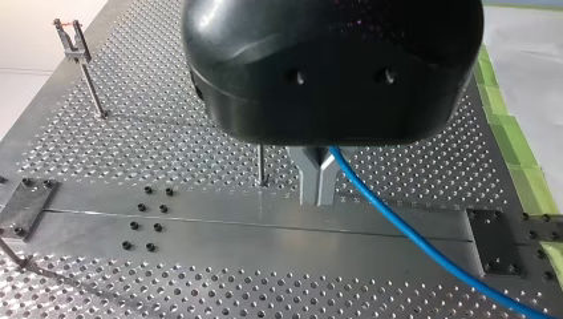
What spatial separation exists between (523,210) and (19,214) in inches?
27.12

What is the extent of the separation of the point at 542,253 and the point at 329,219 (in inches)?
10.87

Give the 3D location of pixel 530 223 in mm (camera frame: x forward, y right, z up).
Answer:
(557, 337, -76)

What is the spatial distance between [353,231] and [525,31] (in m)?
0.715

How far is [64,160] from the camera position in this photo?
0.609 metres

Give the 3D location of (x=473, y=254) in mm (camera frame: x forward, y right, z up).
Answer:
(522, 243, -111)

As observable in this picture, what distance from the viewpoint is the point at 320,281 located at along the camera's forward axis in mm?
488

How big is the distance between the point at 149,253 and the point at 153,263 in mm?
17

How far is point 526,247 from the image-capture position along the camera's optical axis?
0.530 metres

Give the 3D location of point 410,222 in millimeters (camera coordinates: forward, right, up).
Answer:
(551, 172, -74)

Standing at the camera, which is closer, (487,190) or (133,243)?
(133,243)

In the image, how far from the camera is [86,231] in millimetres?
525

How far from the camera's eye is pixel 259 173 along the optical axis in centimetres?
57.8

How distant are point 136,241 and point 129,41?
49.2 cm

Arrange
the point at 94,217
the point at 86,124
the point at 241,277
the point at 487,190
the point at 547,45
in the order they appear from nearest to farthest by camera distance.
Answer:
1. the point at 241,277
2. the point at 94,217
3. the point at 487,190
4. the point at 86,124
5. the point at 547,45

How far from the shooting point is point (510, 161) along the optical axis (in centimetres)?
63.7

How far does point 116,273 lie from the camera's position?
48.8 cm

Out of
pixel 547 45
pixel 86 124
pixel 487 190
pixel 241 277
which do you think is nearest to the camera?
pixel 241 277

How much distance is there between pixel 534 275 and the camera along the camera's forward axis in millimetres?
503

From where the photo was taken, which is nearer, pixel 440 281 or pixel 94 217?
pixel 440 281

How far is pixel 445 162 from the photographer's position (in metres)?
0.631

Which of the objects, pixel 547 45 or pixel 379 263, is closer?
pixel 379 263

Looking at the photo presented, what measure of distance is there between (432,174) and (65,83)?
0.653 meters
